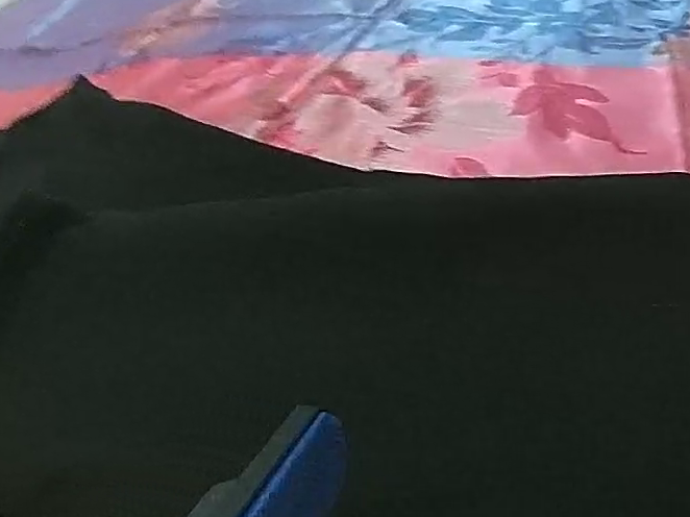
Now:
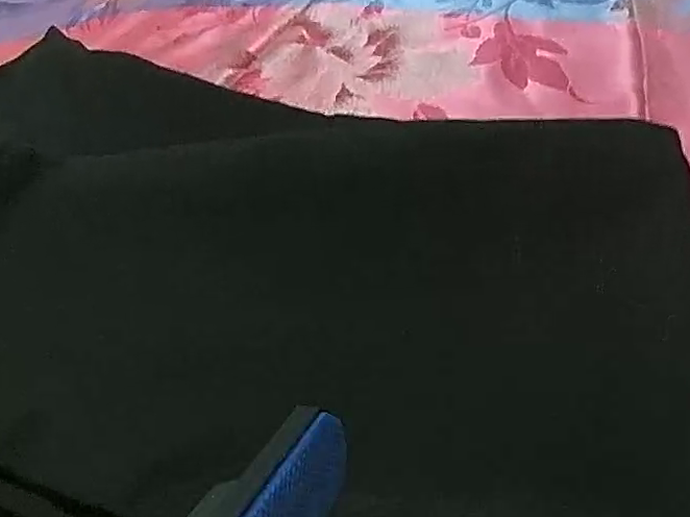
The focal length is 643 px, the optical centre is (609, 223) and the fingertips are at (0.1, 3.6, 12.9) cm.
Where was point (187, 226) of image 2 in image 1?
[218, 286]
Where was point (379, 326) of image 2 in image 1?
[421, 393]
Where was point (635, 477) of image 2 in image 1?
out of view
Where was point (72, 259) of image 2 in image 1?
[100, 317]
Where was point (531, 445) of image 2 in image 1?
out of view
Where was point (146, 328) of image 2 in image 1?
[177, 391]
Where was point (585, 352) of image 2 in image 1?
[637, 422]
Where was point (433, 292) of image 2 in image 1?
[476, 358]
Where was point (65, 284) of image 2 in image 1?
[93, 342]
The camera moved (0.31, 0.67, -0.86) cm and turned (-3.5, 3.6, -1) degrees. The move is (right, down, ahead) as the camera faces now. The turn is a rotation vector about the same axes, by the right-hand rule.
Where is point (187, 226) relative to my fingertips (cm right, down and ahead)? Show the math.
In image 1: (218, 286)
Lens distortion: too large to triangulate
Estimated depth ≈ 18.8 cm
Right of the camera ≈ -14.7 cm
Down from the camera ≈ 0.1 cm
From the fingertips = (right, down, depth) − fingertips = (-14.7, 0.1, 18.8) − (0.1, 3.6, 12.9) = (-14.8, -3.5, 5.9) cm
Between the fingers? no
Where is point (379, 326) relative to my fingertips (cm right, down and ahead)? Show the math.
In image 1: (421, 393)
Lens distortion: too large to triangulate
Estimated depth ≈ 17.4 cm
Right of the camera ≈ -6.6 cm
Down from the camera ≈ 2.9 cm
From the fingertips = (right, down, depth) − fingertips = (-6.6, 2.9, 17.4) − (0.1, 3.6, 12.9) = (-6.7, -0.7, 4.5) cm
Between the fingers? no
